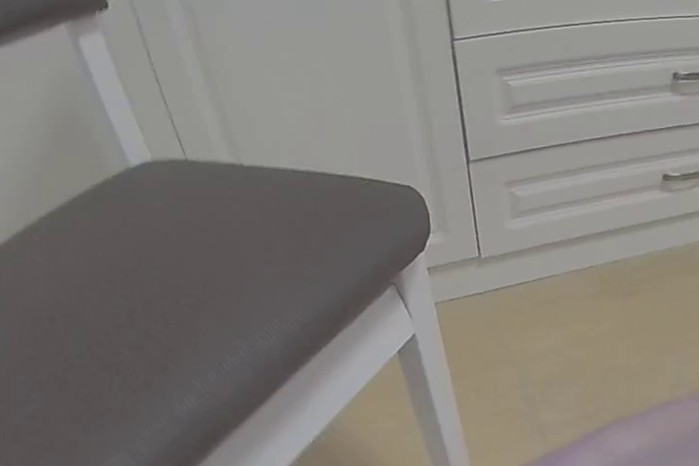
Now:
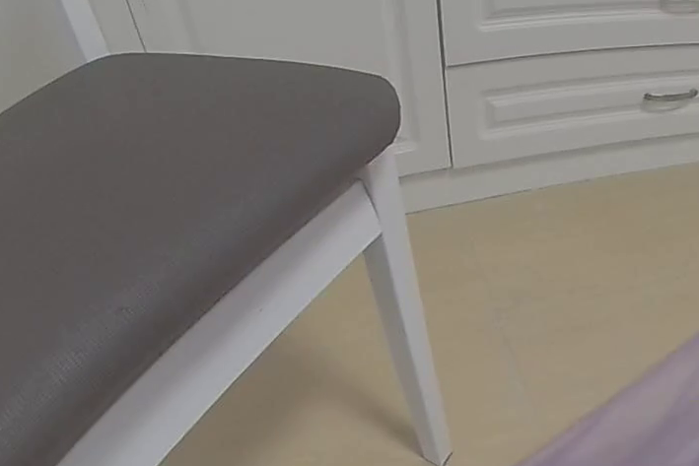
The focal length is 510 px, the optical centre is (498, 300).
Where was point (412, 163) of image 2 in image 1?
[441, 254]
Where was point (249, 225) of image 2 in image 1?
[292, 333]
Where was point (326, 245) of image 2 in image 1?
[363, 347]
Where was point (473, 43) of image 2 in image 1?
[495, 137]
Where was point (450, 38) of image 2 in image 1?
[472, 134]
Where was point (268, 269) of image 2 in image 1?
[309, 371]
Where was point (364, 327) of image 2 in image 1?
[398, 417]
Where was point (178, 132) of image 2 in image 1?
[222, 242]
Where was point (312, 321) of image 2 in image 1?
[347, 412]
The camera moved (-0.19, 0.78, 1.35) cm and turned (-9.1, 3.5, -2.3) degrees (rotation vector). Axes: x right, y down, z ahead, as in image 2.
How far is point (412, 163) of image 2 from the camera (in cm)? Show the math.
Same point in image 1: (441, 254)
Lens distortion: small
Corrected for the turn = (441, 254) rotated by (9.1, -3.5, 2.3) degrees = (411, 167)
Disparity in y = 167 - 163 = 4 px, too small to triangulate
Estimated depth ≈ 81.5 cm
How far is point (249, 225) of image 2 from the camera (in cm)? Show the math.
Same point in image 1: (292, 333)
Lens distortion: too large to triangulate
Estimated depth ≈ 19.7 cm
